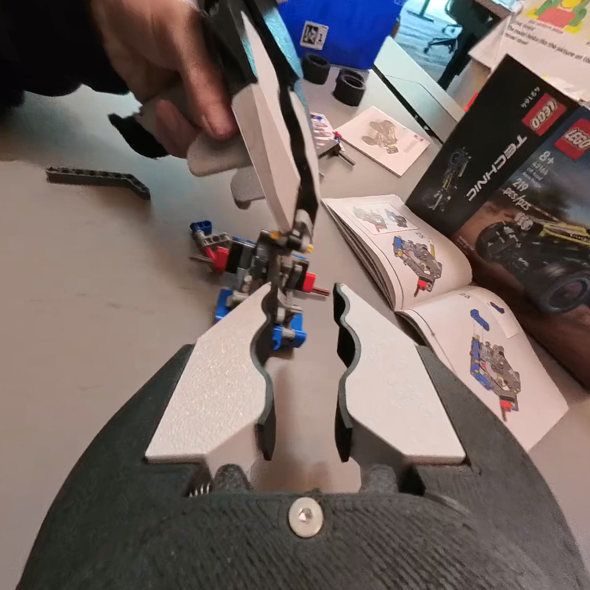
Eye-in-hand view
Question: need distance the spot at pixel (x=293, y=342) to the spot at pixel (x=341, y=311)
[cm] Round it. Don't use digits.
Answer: Seven centimetres

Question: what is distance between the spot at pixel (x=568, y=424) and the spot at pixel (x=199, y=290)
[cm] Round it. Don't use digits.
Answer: Thirty-one centimetres

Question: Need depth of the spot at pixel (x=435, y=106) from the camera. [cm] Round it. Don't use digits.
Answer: Fifty-six centimetres

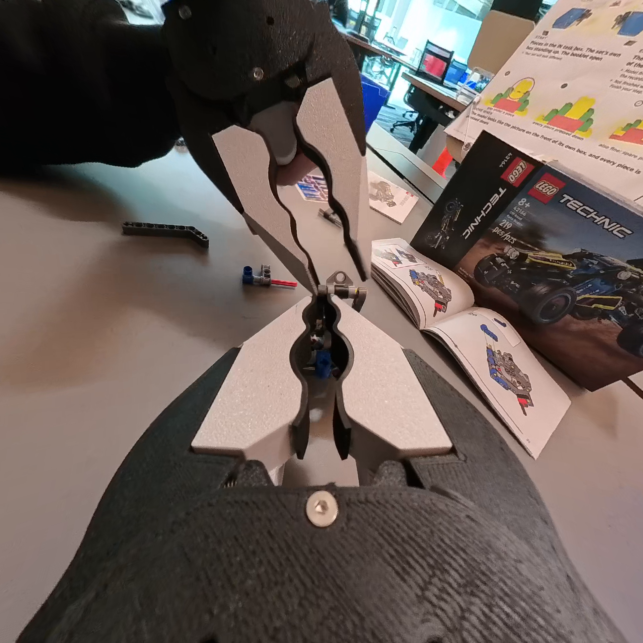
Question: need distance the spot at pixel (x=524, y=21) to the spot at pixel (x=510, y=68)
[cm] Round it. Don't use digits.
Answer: One hundred sixty-six centimetres

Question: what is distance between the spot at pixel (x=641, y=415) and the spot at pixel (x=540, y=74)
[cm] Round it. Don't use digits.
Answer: Forty-five centimetres

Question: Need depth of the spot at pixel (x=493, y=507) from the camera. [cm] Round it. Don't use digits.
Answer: Five centimetres

